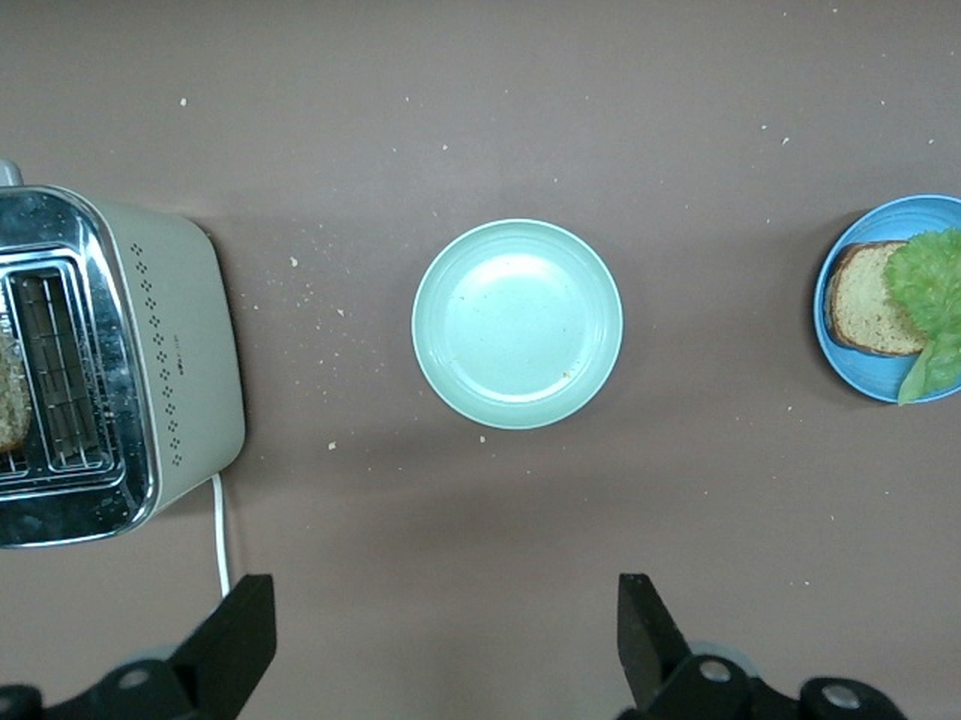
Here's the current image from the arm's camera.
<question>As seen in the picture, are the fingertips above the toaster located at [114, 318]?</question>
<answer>No.</answer>
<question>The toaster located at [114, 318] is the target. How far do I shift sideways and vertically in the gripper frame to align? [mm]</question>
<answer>The gripper should go 239 mm left and 74 mm up.</answer>
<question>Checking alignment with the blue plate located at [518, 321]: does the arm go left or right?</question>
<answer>Right, no doubt.</answer>
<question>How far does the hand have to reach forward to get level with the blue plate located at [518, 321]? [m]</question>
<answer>Around 0.409 m forward.</answer>
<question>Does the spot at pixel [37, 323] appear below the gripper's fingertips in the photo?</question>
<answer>No.</answer>
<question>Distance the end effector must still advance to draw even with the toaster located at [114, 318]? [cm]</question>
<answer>23.0 cm or so.</answer>
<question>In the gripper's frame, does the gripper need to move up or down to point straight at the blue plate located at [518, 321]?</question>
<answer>Move up.</answer>
